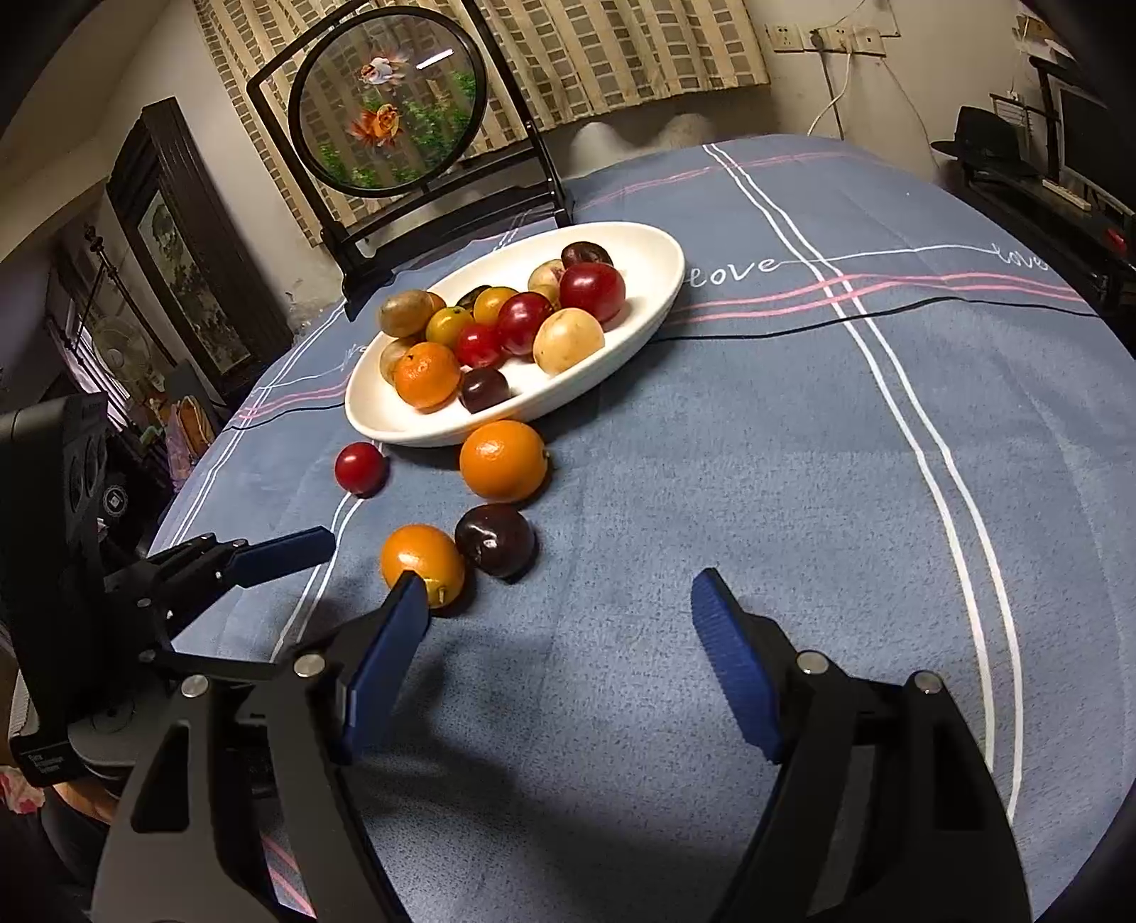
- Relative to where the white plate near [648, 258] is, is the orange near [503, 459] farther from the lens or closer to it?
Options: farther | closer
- closer
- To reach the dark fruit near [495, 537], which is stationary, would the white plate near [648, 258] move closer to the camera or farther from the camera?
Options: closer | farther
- closer
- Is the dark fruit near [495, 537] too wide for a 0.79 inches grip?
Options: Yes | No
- Yes
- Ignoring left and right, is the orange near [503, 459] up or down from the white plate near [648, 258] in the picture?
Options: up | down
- down
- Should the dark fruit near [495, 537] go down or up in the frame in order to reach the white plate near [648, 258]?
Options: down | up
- up
